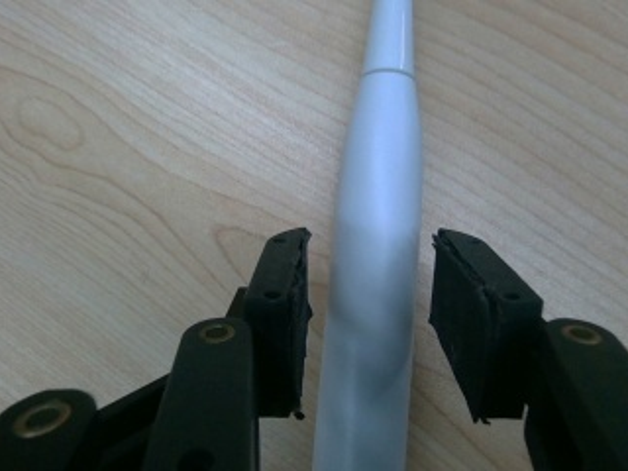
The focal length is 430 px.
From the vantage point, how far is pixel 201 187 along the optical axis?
13.7cm

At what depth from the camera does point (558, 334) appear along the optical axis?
0.065 meters

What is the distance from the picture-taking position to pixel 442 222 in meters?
0.131

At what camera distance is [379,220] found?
11.3 cm

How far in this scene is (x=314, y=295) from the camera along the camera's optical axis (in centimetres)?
13.2

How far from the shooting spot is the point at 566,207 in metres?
0.129

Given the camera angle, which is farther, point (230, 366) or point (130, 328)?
point (130, 328)

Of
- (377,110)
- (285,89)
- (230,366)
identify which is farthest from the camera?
(285,89)

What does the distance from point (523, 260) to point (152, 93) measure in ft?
0.425

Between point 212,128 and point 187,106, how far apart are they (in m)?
0.011

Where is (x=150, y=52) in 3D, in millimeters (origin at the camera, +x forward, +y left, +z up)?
(142, 54, 60)

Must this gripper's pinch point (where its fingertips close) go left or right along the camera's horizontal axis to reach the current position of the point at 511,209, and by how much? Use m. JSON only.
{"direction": "right", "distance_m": 0.047}

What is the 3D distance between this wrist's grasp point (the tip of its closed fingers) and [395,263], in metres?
0.011

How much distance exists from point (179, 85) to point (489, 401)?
5.00 inches

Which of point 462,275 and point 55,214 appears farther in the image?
point 55,214

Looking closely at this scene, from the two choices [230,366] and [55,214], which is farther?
[55,214]

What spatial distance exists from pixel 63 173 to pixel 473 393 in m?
0.136

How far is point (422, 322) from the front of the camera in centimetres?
13.0

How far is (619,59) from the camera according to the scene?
0.431 ft

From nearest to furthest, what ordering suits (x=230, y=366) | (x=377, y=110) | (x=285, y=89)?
1. (x=230, y=366)
2. (x=377, y=110)
3. (x=285, y=89)

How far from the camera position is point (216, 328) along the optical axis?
0.233 feet

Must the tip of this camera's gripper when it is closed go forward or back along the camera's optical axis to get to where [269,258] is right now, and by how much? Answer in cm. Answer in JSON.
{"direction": "back", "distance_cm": 2.6}

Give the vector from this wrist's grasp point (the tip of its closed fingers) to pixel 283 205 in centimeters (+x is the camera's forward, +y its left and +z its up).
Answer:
(2.3, 2.4, 1.6)

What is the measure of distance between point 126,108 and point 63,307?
66 millimetres

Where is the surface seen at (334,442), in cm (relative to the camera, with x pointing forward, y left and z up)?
(10.4, -0.5, -5.1)

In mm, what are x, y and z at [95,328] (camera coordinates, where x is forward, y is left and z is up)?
(136, 68, -29)

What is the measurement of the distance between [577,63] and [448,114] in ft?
0.148
